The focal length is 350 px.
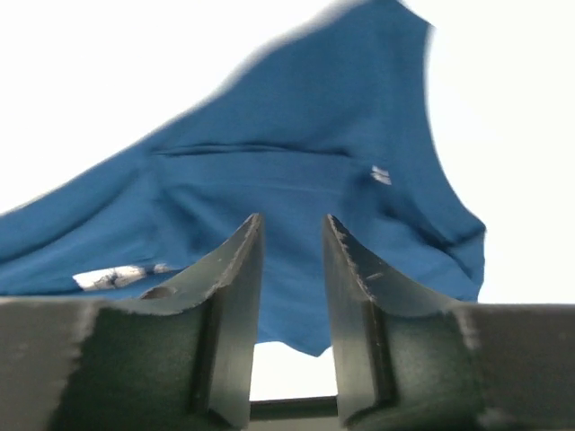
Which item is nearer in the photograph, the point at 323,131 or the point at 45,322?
the point at 45,322

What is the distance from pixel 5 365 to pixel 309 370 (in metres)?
0.33

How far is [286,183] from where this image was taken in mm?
251

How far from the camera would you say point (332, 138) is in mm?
240

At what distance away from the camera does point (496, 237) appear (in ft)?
0.80

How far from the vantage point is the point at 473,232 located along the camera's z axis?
0.810 feet

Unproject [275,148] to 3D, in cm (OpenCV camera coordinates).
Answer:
(-0.8, -4.1, 24.7)

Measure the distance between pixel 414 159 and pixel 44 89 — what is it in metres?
0.29

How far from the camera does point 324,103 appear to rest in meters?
0.23

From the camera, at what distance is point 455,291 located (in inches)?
10.48

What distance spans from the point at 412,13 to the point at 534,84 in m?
0.09

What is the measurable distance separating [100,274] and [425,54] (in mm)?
324

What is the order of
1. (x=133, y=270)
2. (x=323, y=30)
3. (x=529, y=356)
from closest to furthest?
(x=529, y=356)
(x=323, y=30)
(x=133, y=270)

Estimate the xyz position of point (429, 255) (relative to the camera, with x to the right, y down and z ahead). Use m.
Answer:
(0.106, 0.037, 0.255)

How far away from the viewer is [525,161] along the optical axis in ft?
0.74

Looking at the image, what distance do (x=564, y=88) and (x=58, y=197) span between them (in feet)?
1.26

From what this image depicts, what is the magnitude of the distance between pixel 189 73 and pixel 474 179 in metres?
0.21

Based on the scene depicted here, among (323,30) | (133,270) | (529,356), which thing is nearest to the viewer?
(529,356)

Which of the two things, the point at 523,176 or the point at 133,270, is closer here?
the point at 523,176

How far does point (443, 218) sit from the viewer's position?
24.7 cm

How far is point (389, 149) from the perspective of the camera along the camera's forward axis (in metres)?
0.24

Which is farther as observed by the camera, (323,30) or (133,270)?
(133,270)

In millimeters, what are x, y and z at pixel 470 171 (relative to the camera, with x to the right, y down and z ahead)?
(126, -24, 234)
